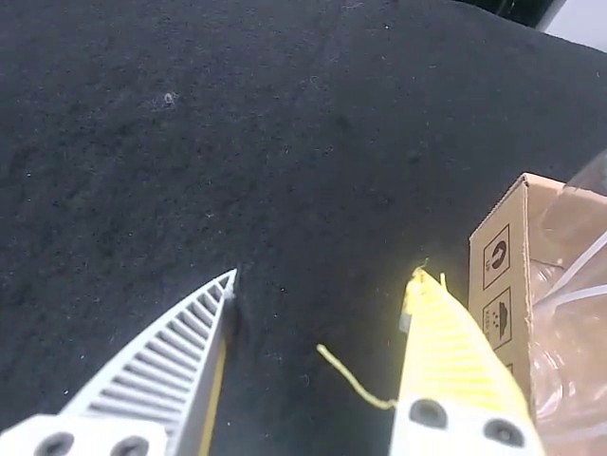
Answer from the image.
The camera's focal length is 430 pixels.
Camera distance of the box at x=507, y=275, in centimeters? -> 17.0 cm.
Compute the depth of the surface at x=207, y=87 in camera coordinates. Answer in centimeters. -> 27.8 cm.
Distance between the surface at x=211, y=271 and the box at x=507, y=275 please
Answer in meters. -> 0.127 m.
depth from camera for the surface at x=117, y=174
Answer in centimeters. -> 23.1 cm.
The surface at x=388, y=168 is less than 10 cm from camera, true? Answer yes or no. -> No.
